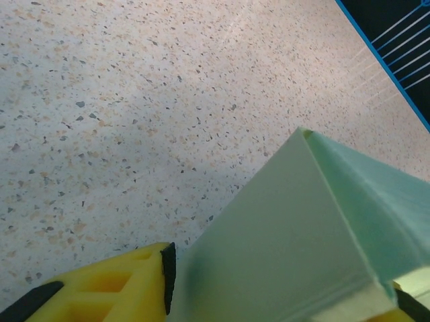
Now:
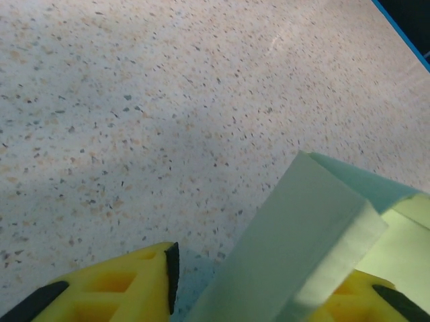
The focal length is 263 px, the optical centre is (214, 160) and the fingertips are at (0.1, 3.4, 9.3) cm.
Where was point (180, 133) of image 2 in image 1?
[142, 140]
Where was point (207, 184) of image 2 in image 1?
[175, 192]
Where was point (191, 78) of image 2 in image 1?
[150, 78]
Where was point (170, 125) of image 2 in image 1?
[131, 131]
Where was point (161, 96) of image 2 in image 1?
[119, 100]
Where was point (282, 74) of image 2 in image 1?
[244, 67]
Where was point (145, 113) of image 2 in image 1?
[102, 121]
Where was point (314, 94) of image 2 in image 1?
[276, 86]
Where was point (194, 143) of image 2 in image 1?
[158, 149]
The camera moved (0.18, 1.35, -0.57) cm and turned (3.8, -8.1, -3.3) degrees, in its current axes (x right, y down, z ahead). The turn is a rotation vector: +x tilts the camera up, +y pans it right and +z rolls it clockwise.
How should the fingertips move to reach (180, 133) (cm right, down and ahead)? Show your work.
In image 1: (142, 140)
Lens distortion: small
Without the rotation = (142, 140) rotated by (-3.8, 8.1, 3.3) degrees = (182, 155)
Shift in y = 155 - 133 = 22 px
Pixels from centre = 155 - 160 = -5 px
Depth = (focal length * move down - pixels from centre * move ahead) / shift = (263 * 1.35 - (-5) * (-0.57)) / 22 = (355.05 - 2.85) / 22 = 352.2 / 22 = 16.0 cm
Right of the camera = (x - centre x) * depth / focal length = (180 - 214) * 16.0 / 263 = -2.1 cm
Down from the camera = (y - centre y) * depth / focal length = (133 - 160) * 16.0 / 263 = -1.6 cm
From the fingertips = (right, down, depth) - fingertips = (-2.1, -1.6, 16.0) - (0.1, 3.4, 9.3) = (-2.2, -5.0, 6.7) cm
If I closed now, would that point be between the fingertips? no
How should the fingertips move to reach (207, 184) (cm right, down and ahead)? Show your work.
In image 1: (175, 192)
Lens distortion: small
Without the rotation = (175, 192) rotated by (-3.8, 8.1, 3.3) degrees = (210, 208)
Shift in y = 208 - 184 = 24 px
Pixels from centre = 208 - 160 = 48 px
Depth = (focal length * move down - pixels from centre * move ahead) / shift = (263 * 1.35 - 48 * (-0.57)) / 24 = (355.05 - (-27.36)) / 24 = 382.41 / 24 = 15.9 cm
Right of the camera = (x - centre x) * depth / focal length = (207 - 214) * 15.9 / 263 = -0.4 cm
Down from the camera = (y - centre y) * depth / focal length = (184 - 160) * 15.9 / 263 = 1.5 cm
From the fingertips = (right, down, depth) - fingertips = (-0.4, 1.5, 15.9) - (0.1, 3.4, 9.3) = (-0.5, -1.9, 6.6) cm
If I closed now, would that point be between the fingertips? no
